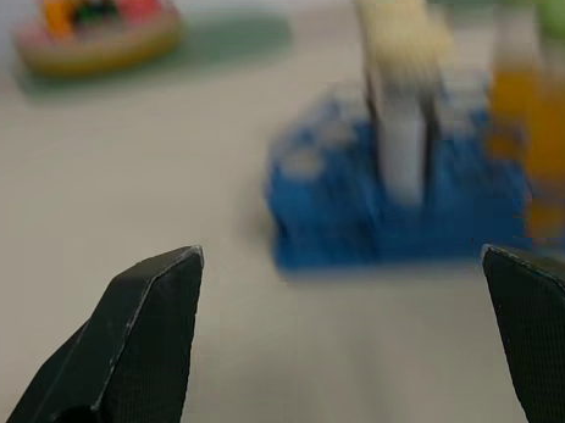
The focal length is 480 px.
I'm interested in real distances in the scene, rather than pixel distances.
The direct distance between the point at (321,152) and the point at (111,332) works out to 8.3 in.
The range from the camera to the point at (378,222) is 8.9 in.
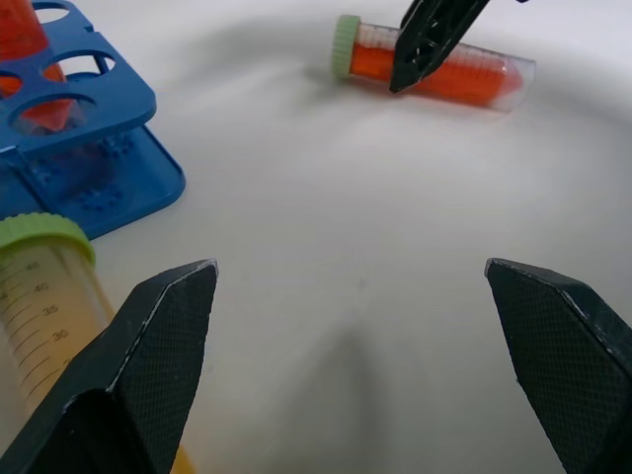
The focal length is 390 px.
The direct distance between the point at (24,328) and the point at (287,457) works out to 3.3 in.
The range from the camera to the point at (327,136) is 8.0 in.
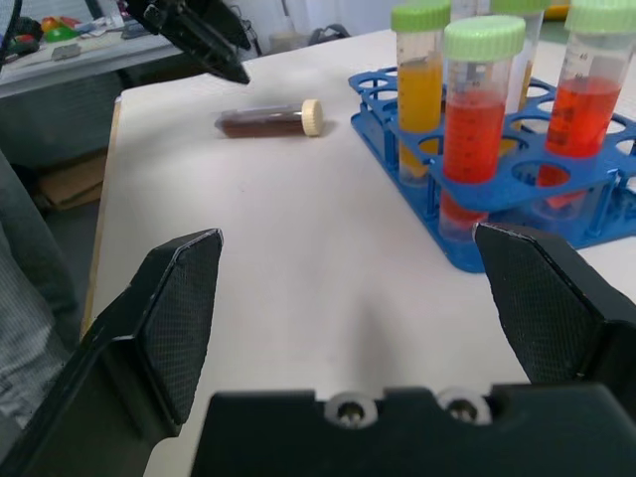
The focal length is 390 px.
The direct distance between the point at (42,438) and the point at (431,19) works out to 9.5 in.
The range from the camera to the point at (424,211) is 9.8 in.
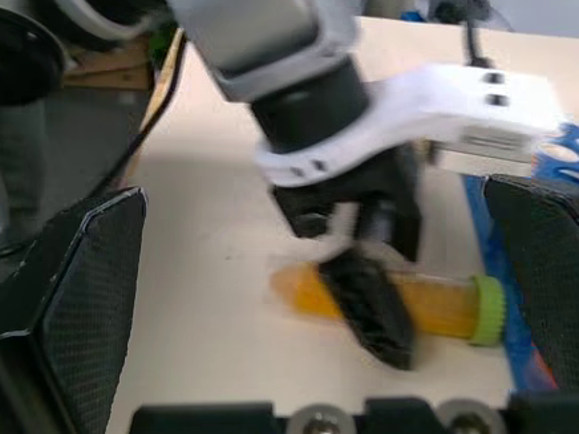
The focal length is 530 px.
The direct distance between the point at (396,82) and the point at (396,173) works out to 1.4 in.
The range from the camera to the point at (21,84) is 10.3 in.
